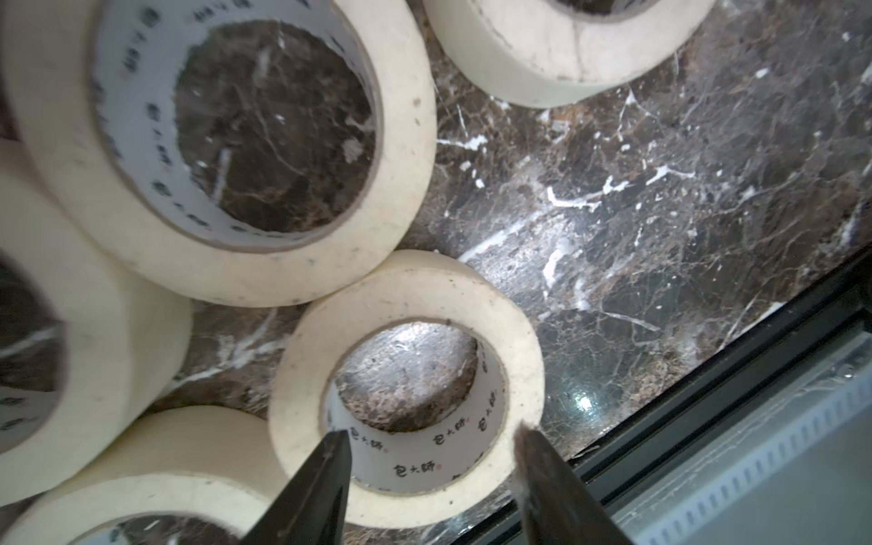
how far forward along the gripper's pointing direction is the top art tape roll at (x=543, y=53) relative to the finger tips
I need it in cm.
6.2 centimeters.

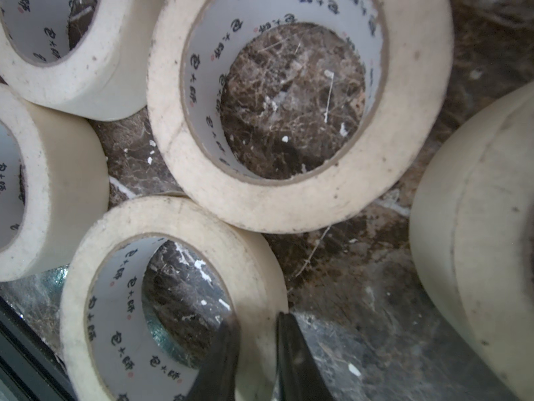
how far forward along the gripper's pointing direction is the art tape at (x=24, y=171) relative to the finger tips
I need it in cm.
5.9 centimeters.

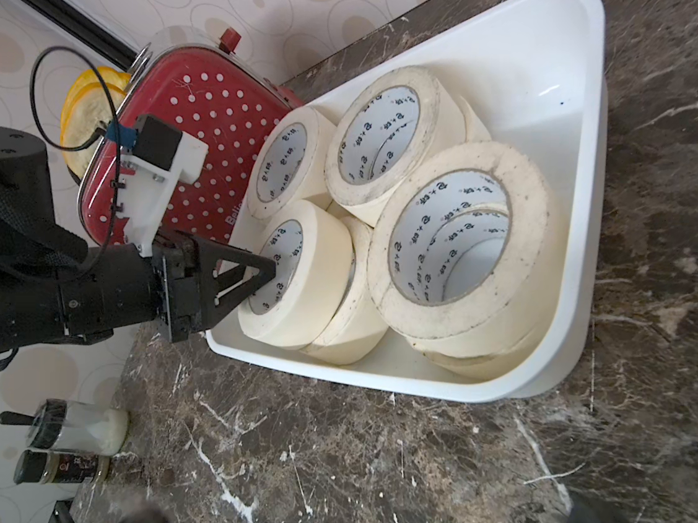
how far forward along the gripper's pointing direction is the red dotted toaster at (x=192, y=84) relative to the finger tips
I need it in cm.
39.5 centimeters.

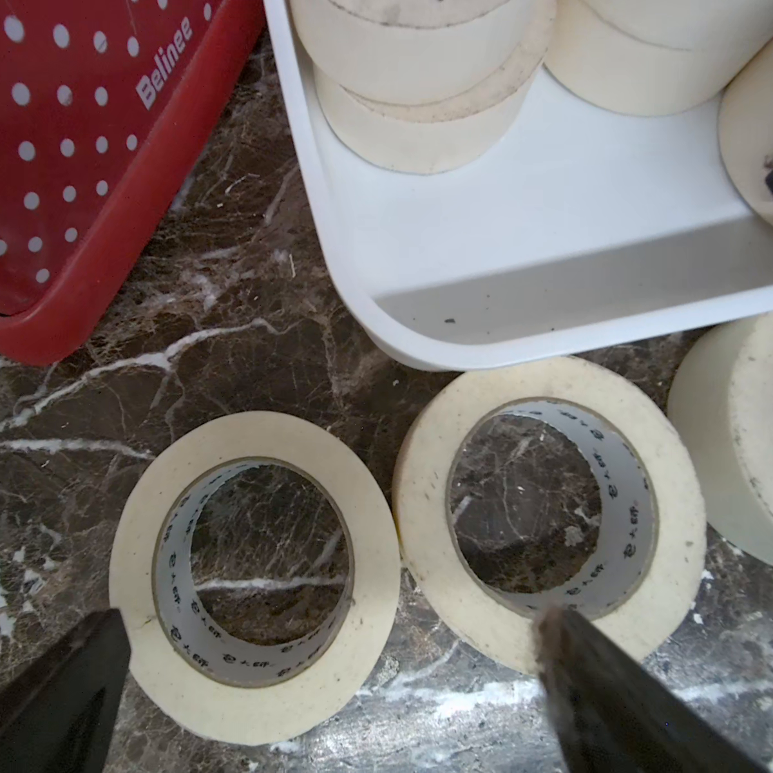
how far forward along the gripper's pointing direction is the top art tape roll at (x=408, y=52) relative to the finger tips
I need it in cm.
14.7 centimeters.

